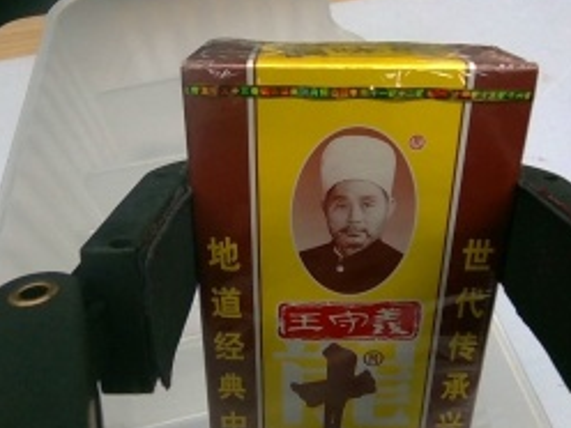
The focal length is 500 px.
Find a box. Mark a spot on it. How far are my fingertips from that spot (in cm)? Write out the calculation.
Where the fingertips would meet: at (344, 196), depth ~ 11.2 cm
Box: at (355, 136), depth ~ 7.7 cm
Forward = object depth - fingertip depth = 7.7 - 11.2 = -3.5 cm
Right of the fingertips ~ -0.2 cm
Down from the fingertips ~ -1.1 cm
Straight-line distance = sqrt(forward**2 + right**2 + down**2) = sqrt((-3.5)**2 + (-0.2)**2 + (-1.1)**2) = 3.7 cm
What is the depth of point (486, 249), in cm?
8.4
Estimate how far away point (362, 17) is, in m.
0.357
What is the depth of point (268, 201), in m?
0.081
